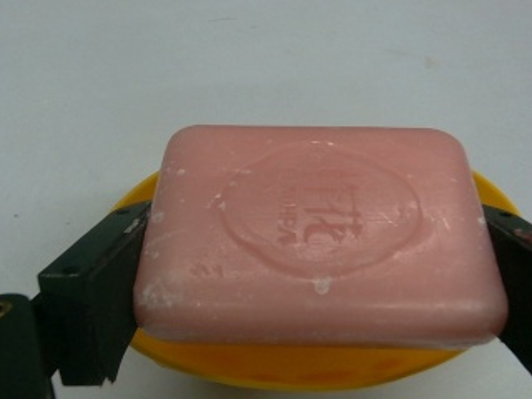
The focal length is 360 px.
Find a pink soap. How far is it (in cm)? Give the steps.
Location: (318, 245)
Edges: (147, 234), (488, 238)
Size in the image = √((488 - 147)² + (238 - 234)²) = 341 px
True size ≈ 7.1 cm
Depth = focal length × true size / size in the image = 360 × 7.1 / 341 = 7.5 cm
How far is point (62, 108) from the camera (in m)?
0.19
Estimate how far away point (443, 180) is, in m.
0.08
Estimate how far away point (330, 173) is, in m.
0.08
